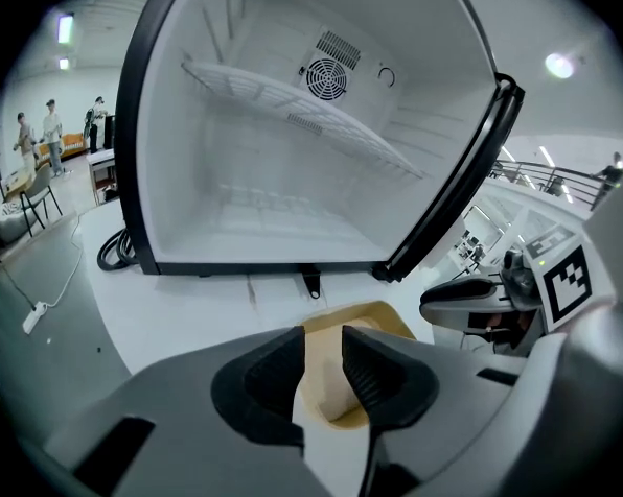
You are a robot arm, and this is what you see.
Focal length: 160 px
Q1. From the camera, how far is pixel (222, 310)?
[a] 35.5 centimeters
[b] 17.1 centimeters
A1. b

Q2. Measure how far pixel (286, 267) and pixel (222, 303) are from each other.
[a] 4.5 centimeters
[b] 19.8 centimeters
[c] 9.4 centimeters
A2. c

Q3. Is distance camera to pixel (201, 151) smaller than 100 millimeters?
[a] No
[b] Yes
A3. a

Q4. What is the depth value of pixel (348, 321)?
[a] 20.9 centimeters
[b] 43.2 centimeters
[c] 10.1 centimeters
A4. a

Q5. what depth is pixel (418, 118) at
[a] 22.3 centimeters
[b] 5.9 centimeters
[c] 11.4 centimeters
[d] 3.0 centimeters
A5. a

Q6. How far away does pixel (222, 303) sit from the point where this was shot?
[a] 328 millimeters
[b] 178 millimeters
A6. b

